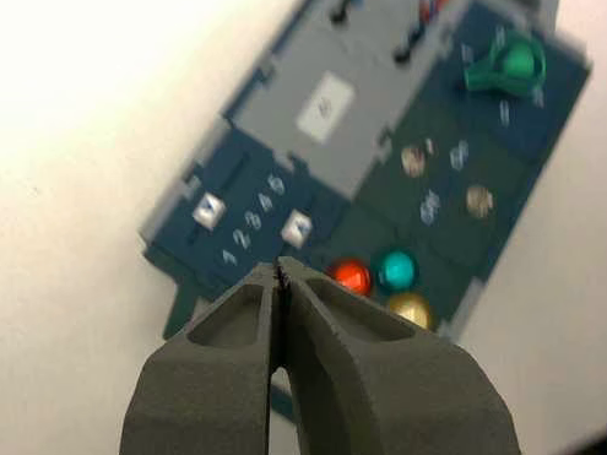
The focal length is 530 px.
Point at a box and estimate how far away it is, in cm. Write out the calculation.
Location: (373, 139)
Endpoints: (245, 80), (498, 257)
Size in the image = √((498 − 245)² + (257 − 80)²) = 309 px
Real size ≈ 22.1 cm
Distance = focal length × real size / size in the image = 530 × 22.1 / 309 = 37.9 cm
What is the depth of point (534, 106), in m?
0.403
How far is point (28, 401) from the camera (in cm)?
40.6
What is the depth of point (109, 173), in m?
0.452
